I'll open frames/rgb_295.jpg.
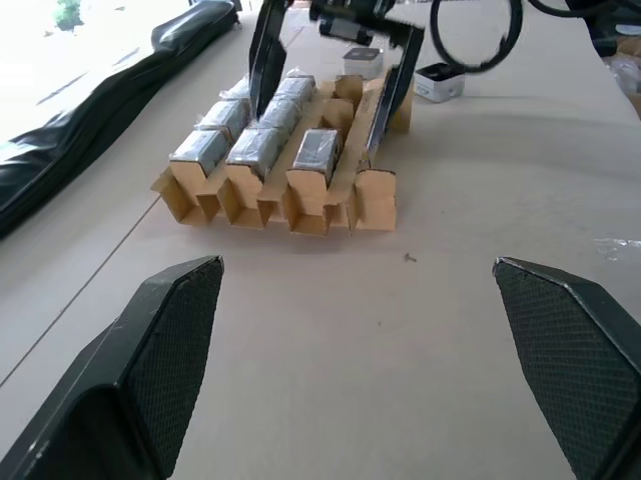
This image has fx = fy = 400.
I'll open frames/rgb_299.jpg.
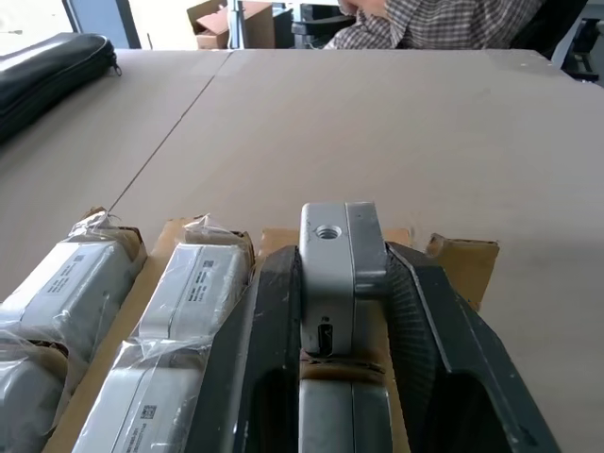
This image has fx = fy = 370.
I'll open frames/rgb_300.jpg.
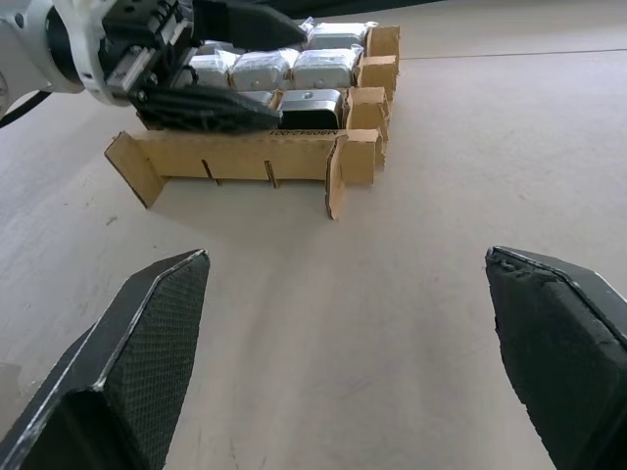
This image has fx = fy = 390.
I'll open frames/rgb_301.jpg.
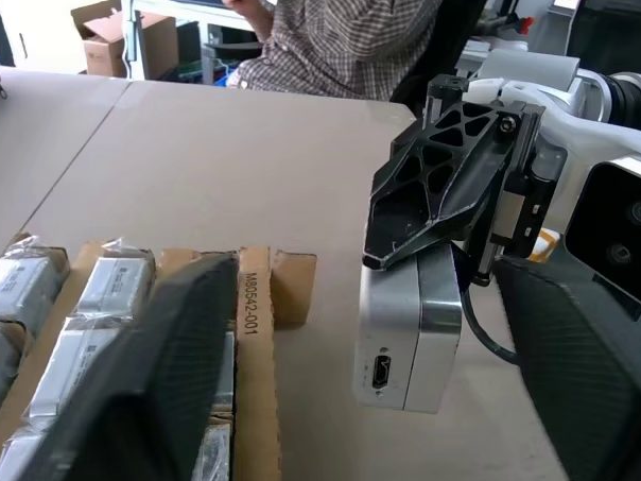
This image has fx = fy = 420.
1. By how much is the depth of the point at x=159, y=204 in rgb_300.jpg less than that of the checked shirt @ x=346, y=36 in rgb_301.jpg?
53.0 cm
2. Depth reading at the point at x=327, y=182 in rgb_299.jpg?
24.3 cm
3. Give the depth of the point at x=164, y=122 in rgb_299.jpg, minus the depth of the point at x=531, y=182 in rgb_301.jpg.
19.5 cm
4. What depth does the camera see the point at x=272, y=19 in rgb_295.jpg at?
27.0 cm
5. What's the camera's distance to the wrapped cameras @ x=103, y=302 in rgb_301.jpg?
18.5 cm
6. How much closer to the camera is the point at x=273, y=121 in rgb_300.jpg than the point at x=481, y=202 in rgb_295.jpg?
4.5 cm
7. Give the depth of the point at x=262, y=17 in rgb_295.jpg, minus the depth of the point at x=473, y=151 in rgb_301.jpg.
15.9 cm
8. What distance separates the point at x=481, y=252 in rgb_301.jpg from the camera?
14.6 cm
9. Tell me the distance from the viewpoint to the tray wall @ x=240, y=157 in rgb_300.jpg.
25.6 cm
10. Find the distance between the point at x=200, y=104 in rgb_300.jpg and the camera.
21.8 cm
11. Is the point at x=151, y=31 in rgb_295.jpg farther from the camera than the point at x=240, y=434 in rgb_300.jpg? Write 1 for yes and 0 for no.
1
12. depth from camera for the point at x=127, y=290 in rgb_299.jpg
13.2 cm
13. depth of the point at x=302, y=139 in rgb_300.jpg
23.8 cm
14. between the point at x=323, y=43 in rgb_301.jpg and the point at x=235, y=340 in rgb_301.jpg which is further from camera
the point at x=323, y=43 in rgb_301.jpg
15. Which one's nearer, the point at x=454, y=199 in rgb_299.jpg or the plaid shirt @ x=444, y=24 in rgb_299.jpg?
the point at x=454, y=199 in rgb_299.jpg
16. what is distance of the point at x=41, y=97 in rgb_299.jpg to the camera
32.4 cm
